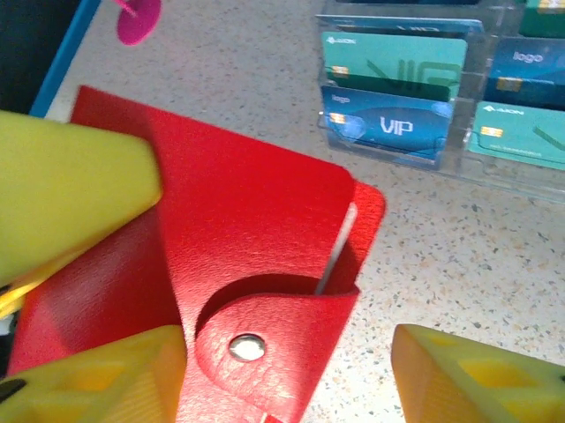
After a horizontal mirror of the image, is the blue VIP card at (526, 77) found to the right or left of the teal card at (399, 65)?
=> Left
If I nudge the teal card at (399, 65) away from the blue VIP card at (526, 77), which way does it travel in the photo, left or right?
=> Left
